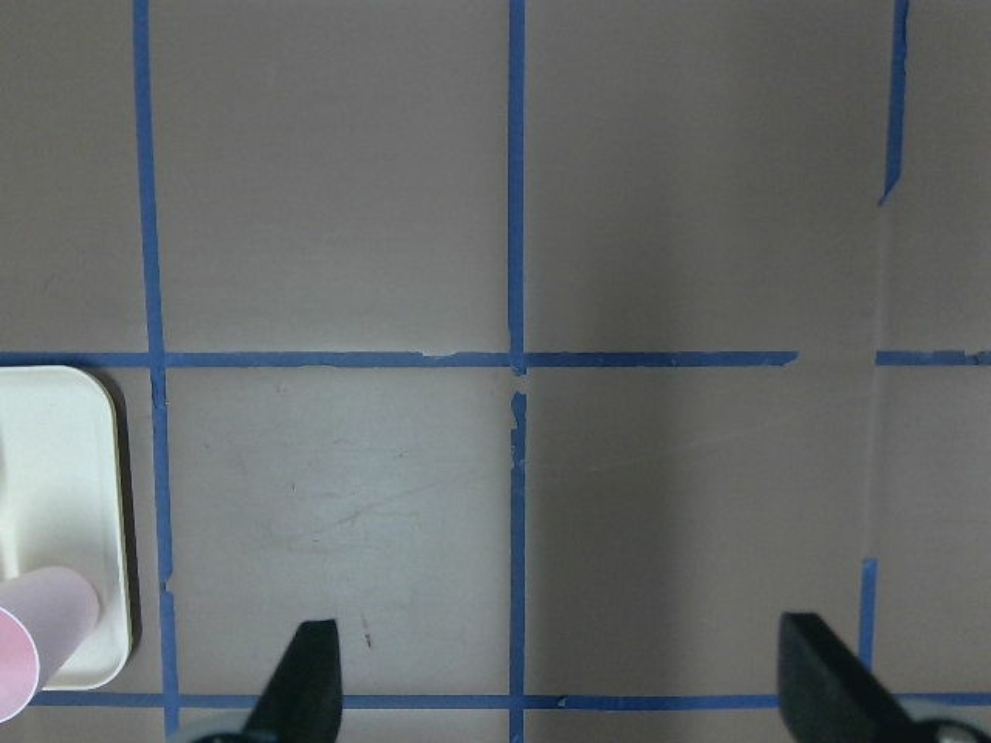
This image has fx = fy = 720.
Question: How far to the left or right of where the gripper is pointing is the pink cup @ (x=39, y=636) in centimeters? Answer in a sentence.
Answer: Seen from the wrist camera, the pink cup @ (x=39, y=636) is offset from the fingertips by 28.2 cm left.

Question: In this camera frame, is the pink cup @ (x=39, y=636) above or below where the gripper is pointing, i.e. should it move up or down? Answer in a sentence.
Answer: In the camera picture, the jaws need to travel toward the pink cup @ (x=39, y=636) by going down.

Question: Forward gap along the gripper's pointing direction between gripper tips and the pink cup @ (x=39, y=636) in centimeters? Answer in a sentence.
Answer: For the fingertips to be even with the pink cup @ (x=39, y=636), the arm must advance 24.1 cm.

